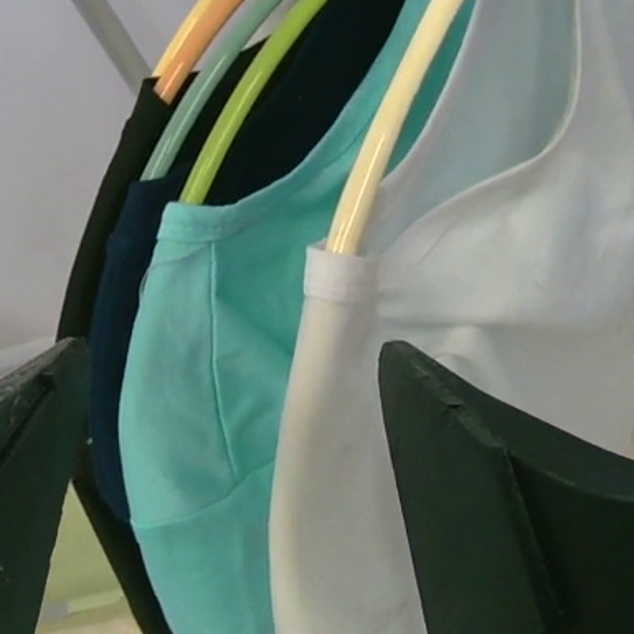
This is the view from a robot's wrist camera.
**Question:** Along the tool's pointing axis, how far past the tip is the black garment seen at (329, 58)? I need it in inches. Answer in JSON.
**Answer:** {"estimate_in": 6.9}

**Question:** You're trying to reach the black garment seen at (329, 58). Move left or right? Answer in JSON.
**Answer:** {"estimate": "right"}

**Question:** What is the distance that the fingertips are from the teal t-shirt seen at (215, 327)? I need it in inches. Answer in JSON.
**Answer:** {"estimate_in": 4.4}

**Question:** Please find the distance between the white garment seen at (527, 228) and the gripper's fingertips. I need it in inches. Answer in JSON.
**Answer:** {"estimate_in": 6.9}

